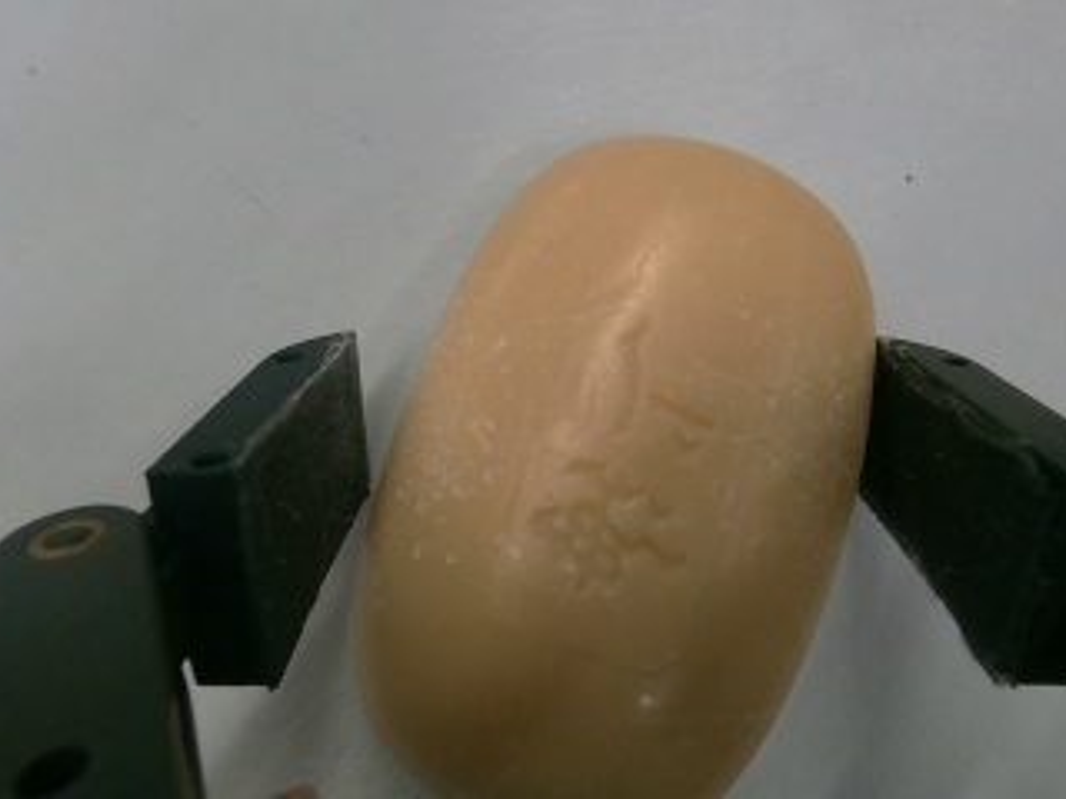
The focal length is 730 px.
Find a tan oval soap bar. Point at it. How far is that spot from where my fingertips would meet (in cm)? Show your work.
Where the fingertips would meet: pixel (598, 368), depth ≈ 10.8 cm
Tan oval soap bar: pixel (617, 491), depth ≈ 7.6 cm
Forward = object depth − fingertip depth = 7.6 − 10.8 = -3.2 cm
Right of the fingertips ≈ 0.1 cm
Down from the fingertips ≈ 1.4 cm
Total distance = √(forward² + right² + down²) = √((-3.2)² + 0.1² + 1.4²) = 3.5 cm
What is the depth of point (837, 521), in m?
0.085
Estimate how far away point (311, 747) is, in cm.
10.2
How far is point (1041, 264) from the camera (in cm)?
11.9
